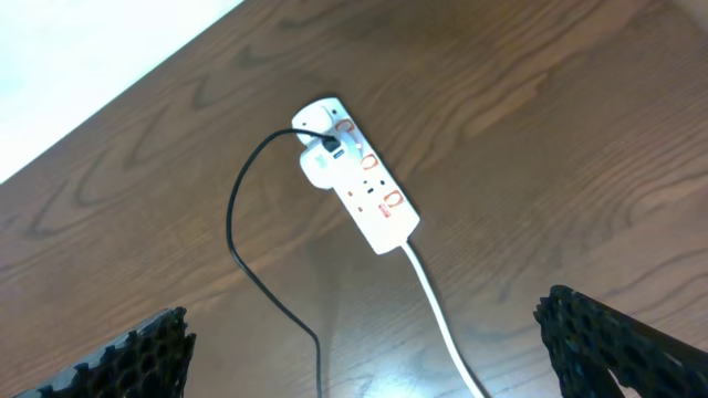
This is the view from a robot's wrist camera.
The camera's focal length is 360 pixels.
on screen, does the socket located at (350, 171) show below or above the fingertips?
In the frame, the socket located at (350, 171) is above the fingertips.
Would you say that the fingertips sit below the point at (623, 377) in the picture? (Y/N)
N.
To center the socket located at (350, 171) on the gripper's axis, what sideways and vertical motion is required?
It's 0.3 cm to the left and 7.6 cm down in the gripper's frame.
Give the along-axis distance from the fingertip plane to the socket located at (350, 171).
I'd say 32.1 cm.
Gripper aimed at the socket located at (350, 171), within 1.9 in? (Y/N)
N
